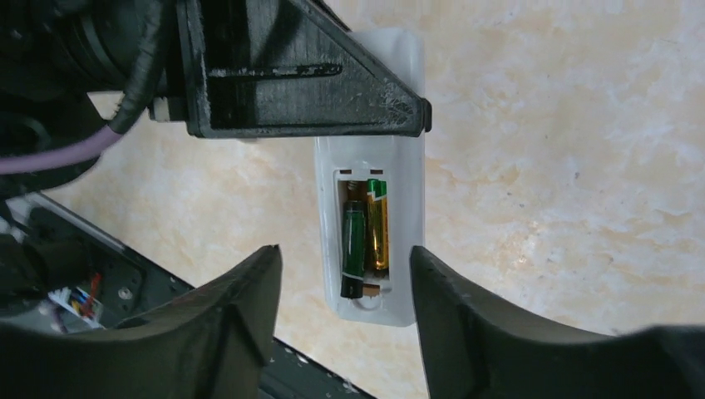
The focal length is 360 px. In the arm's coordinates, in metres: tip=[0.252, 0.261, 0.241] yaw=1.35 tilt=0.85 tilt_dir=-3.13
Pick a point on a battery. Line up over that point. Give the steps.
Battery: at (353, 208)
Going straight down, the gripper lands at: (348, 247)
Error right in the image ≈ 0.003 m
Error up in the image ≈ 0.018 m
Image right, in the arm's axes = (cos(yaw), sin(yaw)) = (cos(1.35), sin(1.35)) = (0.219, 0.976)
Image up, in the arm's axes = (-sin(yaw), cos(yaw)) = (-0.976, 0.219)
Move = error right × image right + error up × image up = 0.003 × (0.219, 0.976) + 0.018 × (-0.976, 0.219) = (-0.017, 0.007) m
Target = tip + move = (0.252, 0.261) + (-0.017, 0.007) = (0.235, 0.268) m
Distance to move = √((-0.017)² + 0.007²) = 0.018 m
Lined up to begin with (within 0.02 m)? 0.018 < 0.02, so yes
